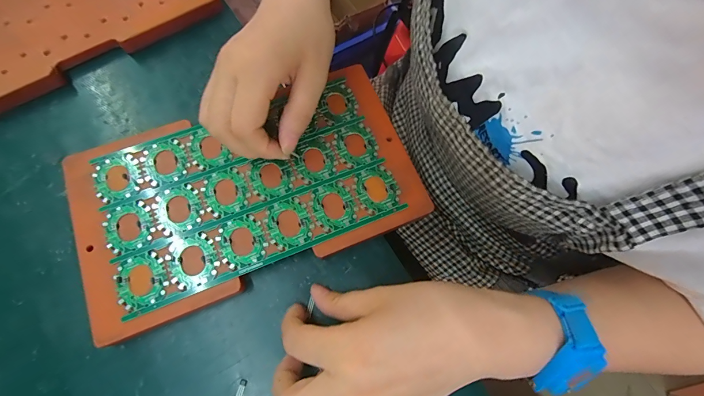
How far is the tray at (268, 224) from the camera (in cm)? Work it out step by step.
Endpoints: (76, 255), (392, 124)
Real span ≈ 25.2 cm
Apparent span = √((392 - 76)² + (255 - 124)²) = 342 px
Focal length ≈ 340 px
Depth = focal length × real span / apparent span = 340 × 25.2 / 342 = 25.1 cm
